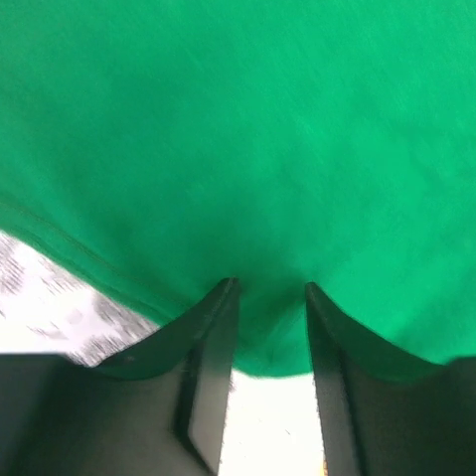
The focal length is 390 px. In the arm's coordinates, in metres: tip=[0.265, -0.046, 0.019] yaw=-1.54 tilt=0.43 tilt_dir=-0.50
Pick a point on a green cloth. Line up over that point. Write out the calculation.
Green cloth: at (392, 152)
Going straight down, the gripper lands at: (267, 284)
Gap right in the picture: about 0.046 m
Gap up in the picture: about 0.049 m
Picture right, in the arm's axes = (cos(yaw), sin(yaw)) = (cos(-1.54), sin(-1.54)) = (0.031, -1.000)
Picture up, in the arm's axes = (-sin(yaw), cos(yaw)) = (1.000, 0.031)
Move = gap right * picture right + gap up * picture up = 0.046 * (0.031, -1.000) + 0.049 * (1.000, 0.031) = (0.050, -0.044) m
Target = tip + move = (0.265, -0.046) + (0.050, -0.044) = (0.315, -0.090) m
Length of the move = sqrt(0.050^2 + (-0.044)^2) = 0.067 m
Already lined up (within 0.02 m)? 0.067 >= 0.02, so no
